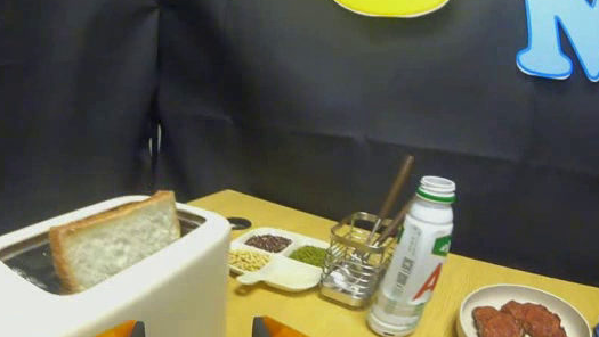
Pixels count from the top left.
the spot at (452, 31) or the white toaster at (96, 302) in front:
the white toaster at (96, 302)
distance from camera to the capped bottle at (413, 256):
35.8 cm
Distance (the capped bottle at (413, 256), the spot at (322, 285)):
16.4 cm
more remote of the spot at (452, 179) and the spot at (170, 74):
the spot at (170, 74)
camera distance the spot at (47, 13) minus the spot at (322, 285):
14.0 cm
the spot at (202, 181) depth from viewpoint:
95.7 cm
